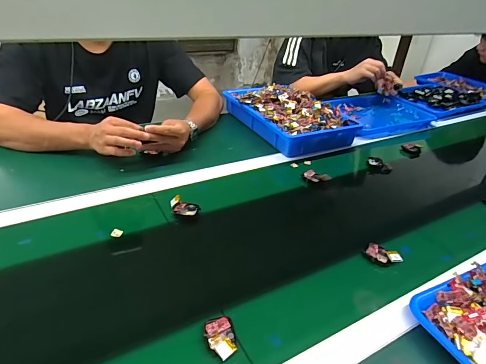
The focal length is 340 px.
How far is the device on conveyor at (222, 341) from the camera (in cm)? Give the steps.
Edge pixels: (214, 318), (225, 360)
Real span ~ 5.3 cm
Span in pixels = sqrt((225 - 214)**2 + (360 - 318)**2) = 43 px
Distance from the camera = focal length * real span / span in pixels = 340 * 5.3 / 43 = 41.9 cm
